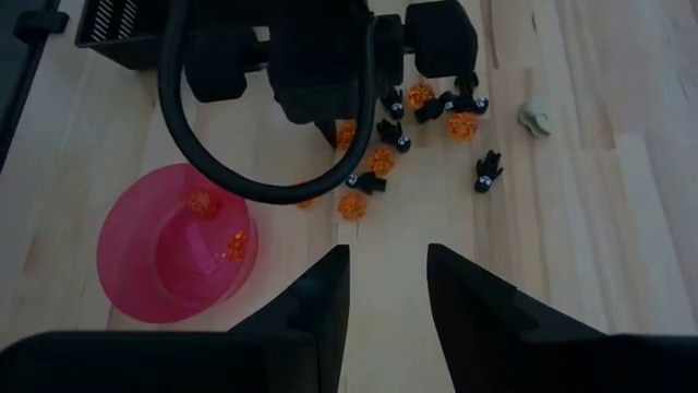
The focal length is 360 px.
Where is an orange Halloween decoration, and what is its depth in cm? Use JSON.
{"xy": [352, 202], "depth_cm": 29.6}
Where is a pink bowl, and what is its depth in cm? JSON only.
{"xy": [176, 263], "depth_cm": 29.8}
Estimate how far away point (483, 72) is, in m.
0.325
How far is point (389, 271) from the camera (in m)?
0.280
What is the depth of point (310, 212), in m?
0.302
